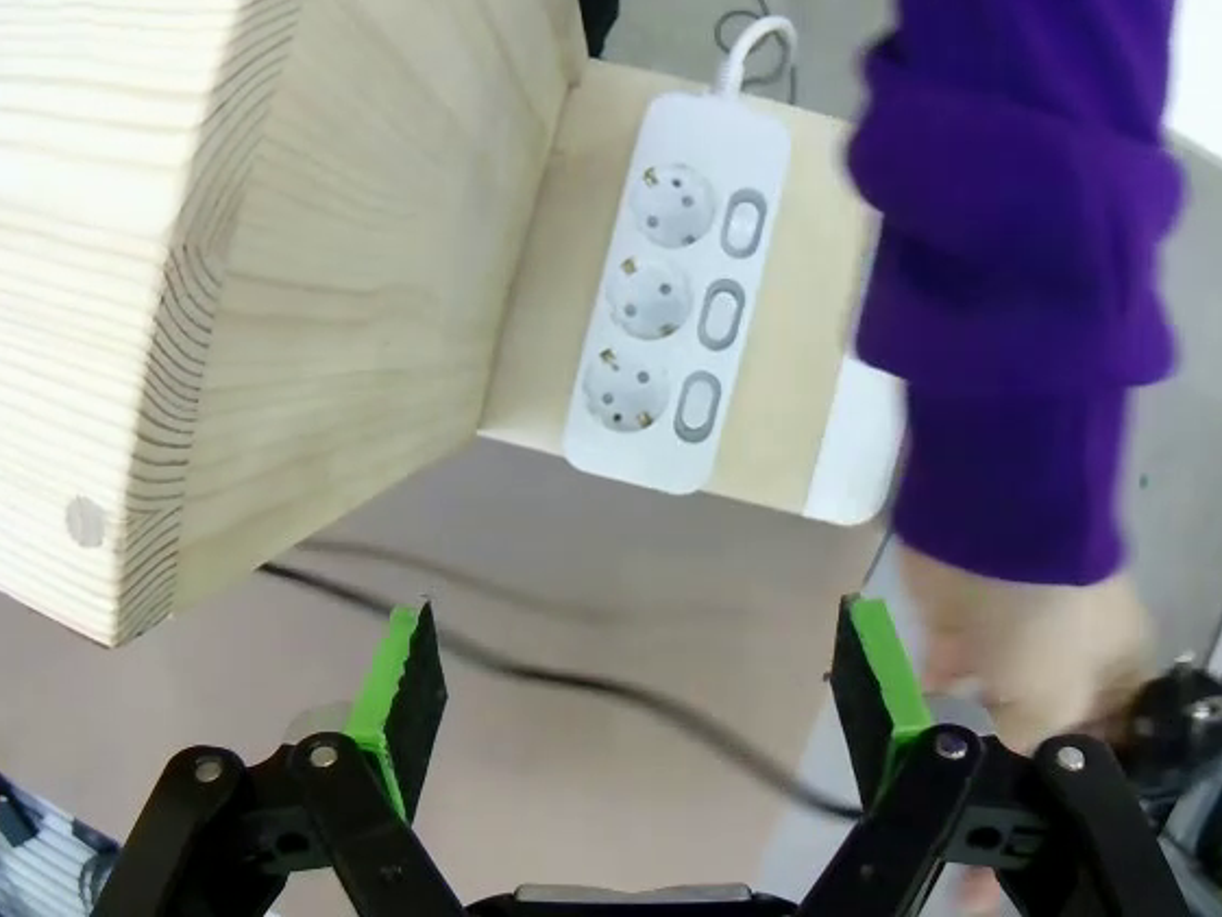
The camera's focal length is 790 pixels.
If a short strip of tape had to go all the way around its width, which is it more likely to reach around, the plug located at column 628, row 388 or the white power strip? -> the plug
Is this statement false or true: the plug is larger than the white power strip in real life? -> false
